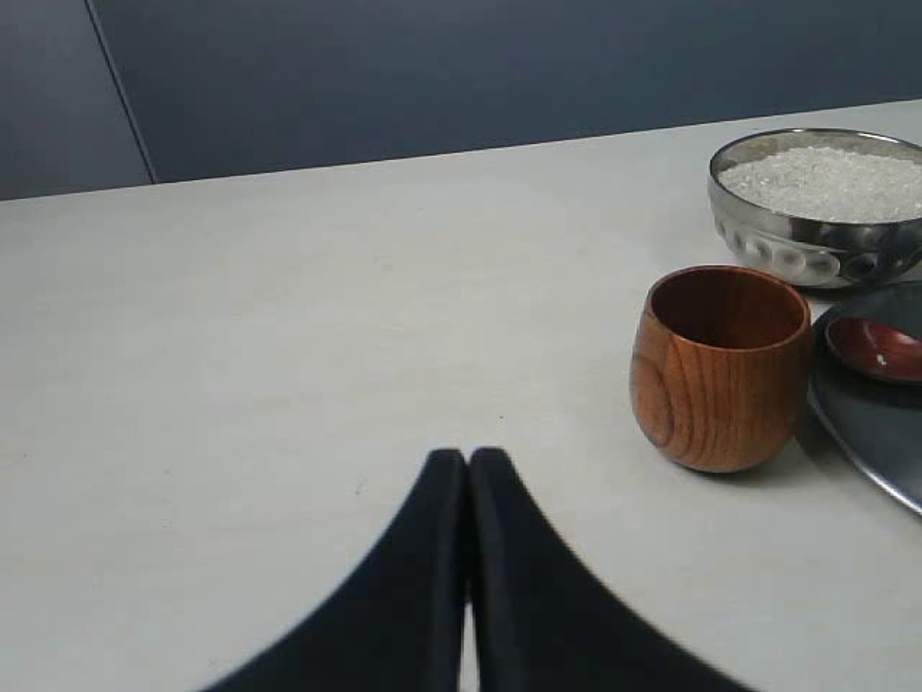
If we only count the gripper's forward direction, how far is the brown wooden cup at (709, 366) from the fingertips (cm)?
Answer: 16.0 centimeters.
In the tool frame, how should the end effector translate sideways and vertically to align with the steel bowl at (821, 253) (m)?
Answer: 0.198 meters right, 0.034 meters down.
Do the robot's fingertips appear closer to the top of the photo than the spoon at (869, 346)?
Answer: No.
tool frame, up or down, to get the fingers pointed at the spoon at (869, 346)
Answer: Down.
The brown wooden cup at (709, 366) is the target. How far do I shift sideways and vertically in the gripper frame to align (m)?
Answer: 0.099 meters right, 0.048 meters down.
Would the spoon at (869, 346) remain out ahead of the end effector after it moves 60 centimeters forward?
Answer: No.
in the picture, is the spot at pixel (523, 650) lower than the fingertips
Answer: Yes.
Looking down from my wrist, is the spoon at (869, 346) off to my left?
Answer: No.
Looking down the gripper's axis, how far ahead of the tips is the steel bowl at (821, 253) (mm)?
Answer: 279 millimeters.
